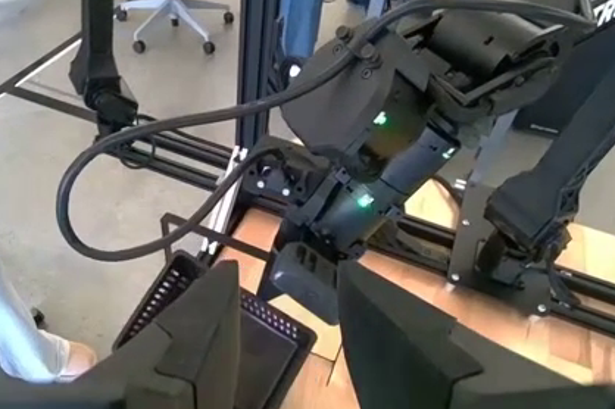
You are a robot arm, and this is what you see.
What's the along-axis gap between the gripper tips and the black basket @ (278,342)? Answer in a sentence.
For the fingertips to be even with the black basket @ (278,342), the arm must advance 29 centimeters.
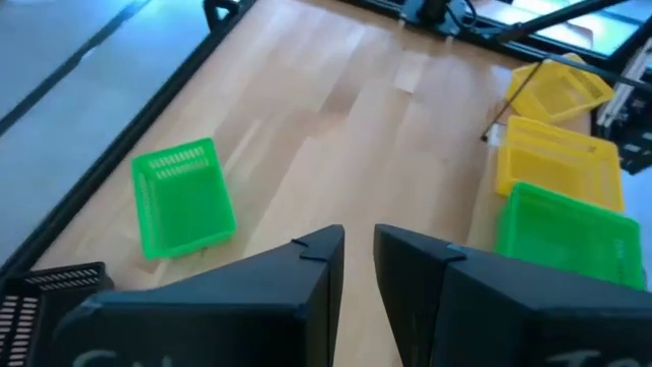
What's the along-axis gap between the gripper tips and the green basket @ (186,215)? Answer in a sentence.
For the fingertips to be even with the green basket @ (186,215), the arm must advance 33 centimeters.
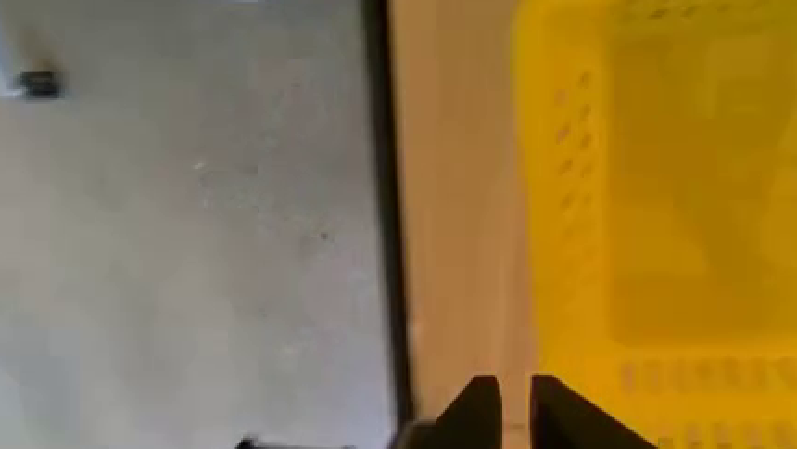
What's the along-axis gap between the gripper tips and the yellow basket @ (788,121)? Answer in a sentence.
For the fingertips to be even with the yellow basket @ (788,121), the arm must advance 7 centimeters.
